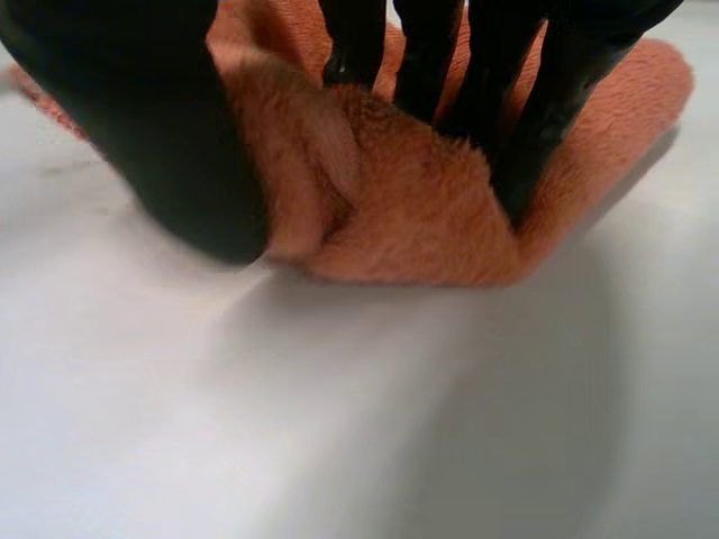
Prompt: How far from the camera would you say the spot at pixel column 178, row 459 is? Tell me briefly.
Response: The depth is 11.8 cm.

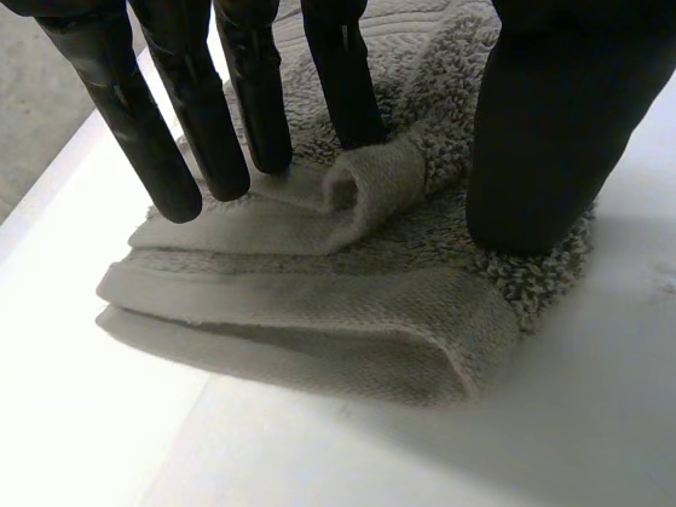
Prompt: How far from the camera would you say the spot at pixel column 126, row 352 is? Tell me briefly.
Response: The depth is 19.8 cm.

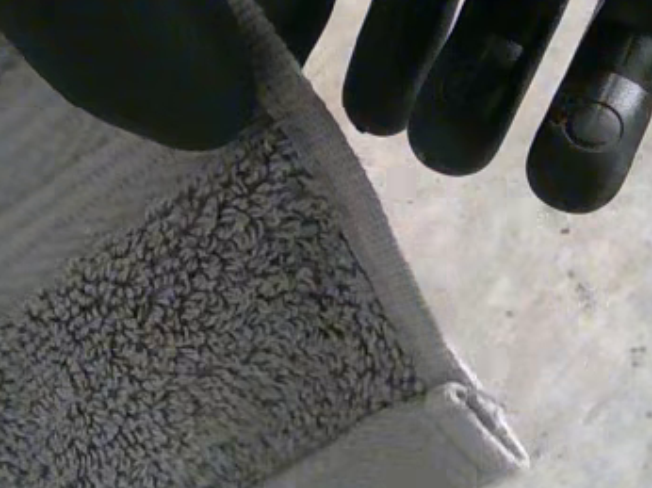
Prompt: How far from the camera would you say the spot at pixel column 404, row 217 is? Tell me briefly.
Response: The depth is 59.8 cm.

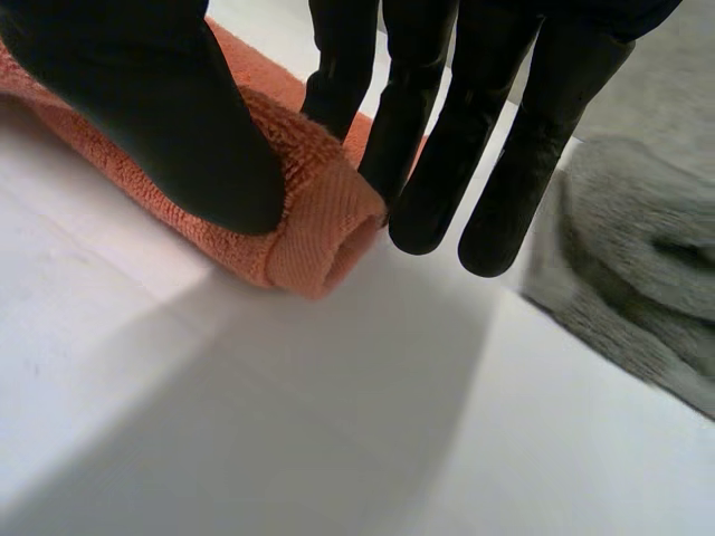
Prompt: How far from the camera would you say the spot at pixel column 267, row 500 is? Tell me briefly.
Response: The depth is 9.7 cm.

